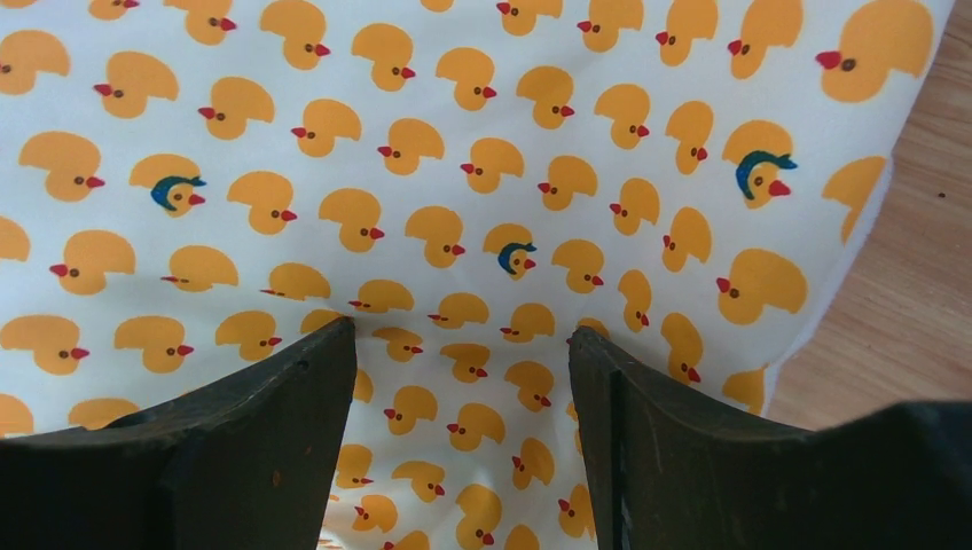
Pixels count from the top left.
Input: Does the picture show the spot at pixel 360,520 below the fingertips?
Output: Yes.
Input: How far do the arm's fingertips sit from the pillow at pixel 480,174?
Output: About 48 millimeters straight-line.
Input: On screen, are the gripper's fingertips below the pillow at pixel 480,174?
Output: Yes.
